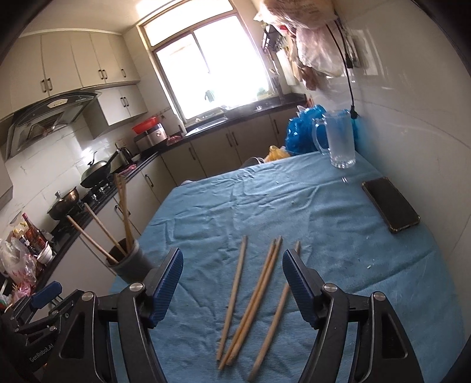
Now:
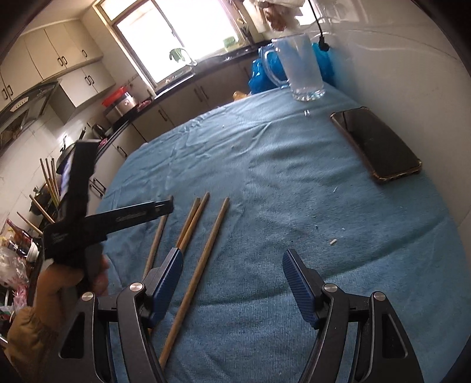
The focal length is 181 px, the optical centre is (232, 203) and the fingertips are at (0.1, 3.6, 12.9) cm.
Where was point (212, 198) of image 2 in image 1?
[284, 240]
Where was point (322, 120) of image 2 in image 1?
[356, 187]
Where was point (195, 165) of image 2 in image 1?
[260, 213]
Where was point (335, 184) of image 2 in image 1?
[367, 234]
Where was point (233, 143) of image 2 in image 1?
[292, 199]
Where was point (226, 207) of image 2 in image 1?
[298, 247]
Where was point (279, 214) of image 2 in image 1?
[335, 252]
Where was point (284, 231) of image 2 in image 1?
[340, 262]
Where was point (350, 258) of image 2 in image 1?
[378, 275]
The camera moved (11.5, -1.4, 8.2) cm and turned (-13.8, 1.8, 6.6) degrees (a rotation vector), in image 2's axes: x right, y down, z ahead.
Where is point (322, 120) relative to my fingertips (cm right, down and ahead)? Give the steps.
In image 1: (356, 187)
Lens distortion: too large to triangulate
Estimated depth ~ 25.1 cm
Right of the camera ~ 15.0 cm
Down from the camera ~ -13.8 cm
From the fingertips = (right, down, depth) - fingertips = (15.0, -13.8, 25.1) - (0.1, 3.6, 12.9) = (14.9, -17.4, 12.2) cm
Between the fingers? no
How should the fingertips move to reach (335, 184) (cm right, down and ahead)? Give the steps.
In image 1: (367, 234)
Lens distortion: too large to triangulate
Estimated depth ~ 17.4 cm
Right of the camera ~ 11.3 cm
Down from the camera ~ -2.1 cm
From the fingertips = (right, down, depth) - fingertips = (11.3, -2.1, 17.4) - (0.1, 3.6, 12.9) = (11.2, -5.7, 4.5) cm
Between the fingers? no
